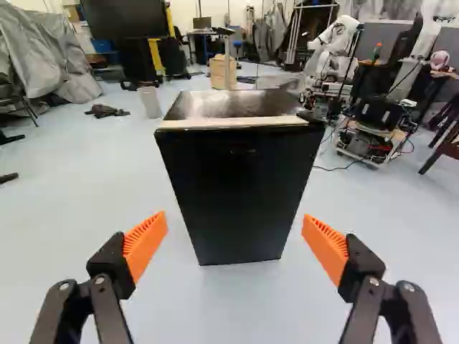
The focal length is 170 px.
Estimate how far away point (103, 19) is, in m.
2.96
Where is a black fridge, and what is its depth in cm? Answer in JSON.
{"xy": [237, 193], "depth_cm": 60.4}
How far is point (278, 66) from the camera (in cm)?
616.1
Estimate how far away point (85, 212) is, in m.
1.25
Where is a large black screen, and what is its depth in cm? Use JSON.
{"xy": [122, 18], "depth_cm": 292.6}
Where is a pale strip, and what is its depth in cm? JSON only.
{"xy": [229, 123], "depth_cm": 48.8}
